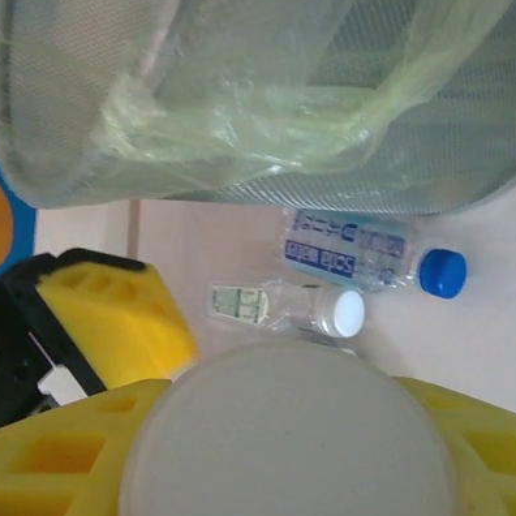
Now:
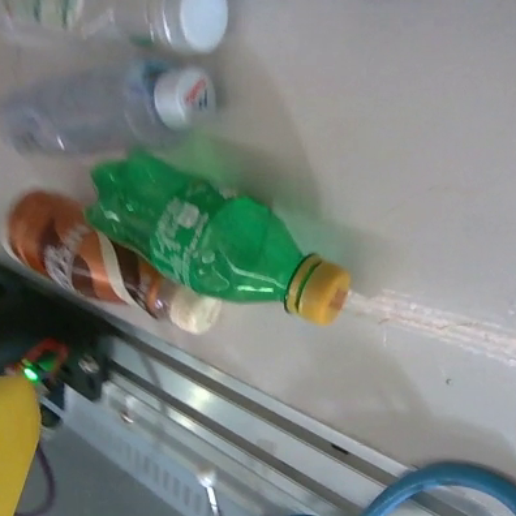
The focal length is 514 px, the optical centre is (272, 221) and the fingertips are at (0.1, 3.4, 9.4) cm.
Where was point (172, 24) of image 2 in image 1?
[328, 321]
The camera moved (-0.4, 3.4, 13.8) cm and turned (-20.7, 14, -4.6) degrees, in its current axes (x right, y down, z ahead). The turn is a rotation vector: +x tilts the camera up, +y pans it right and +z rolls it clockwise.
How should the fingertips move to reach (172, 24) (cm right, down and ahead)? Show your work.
Match in image 1: (328, 321)
Lens distortion: small
With the camera's turn undone = (328, 321) rotated by (20.7, -14, 4.6) degrees = (200, 132)
Disparity in y = 132 - 24 = 108 px
Pixels from centre = 132 - 221 = -89 px
Depth = (focal length × move down - pixels from centre × move ahead) / disparity = (514 × 3.4 - (-89) × 13.8) / 108 = (1747.6 - (-1228.2)) / 108 = 2975.8 / 108 = 27.6 cm
Right of the camera = (x - centre x) × depth / focal length = (172 - 272) × 27.6 / 514 = -5.4 cm
Down from the camera = (y - centre y) × depth / focal length = (24 - 221) × 27.6 / 514 = -10.6 cm
Offset = (right, down, depth) - fingertips = (-5.4, -10.6, 27.6) - (0.1, 3.4, 9.4) = (-5.5, -14.0, 18.2) cm
If I closed now, would that point be between the fingertips? no
